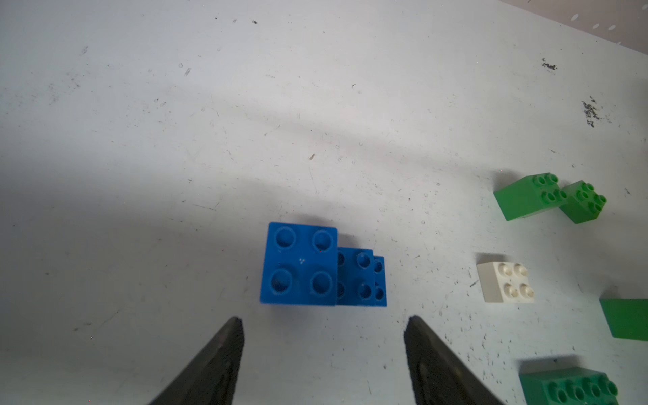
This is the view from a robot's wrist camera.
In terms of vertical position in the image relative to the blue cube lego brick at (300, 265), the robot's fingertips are further down.
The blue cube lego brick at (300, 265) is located 2.6 centimeters from the end effector's fingertips.
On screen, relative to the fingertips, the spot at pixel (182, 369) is lower.
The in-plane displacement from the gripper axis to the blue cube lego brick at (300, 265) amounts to 0.9 centimeters to the left and 2.2 centimeters up.
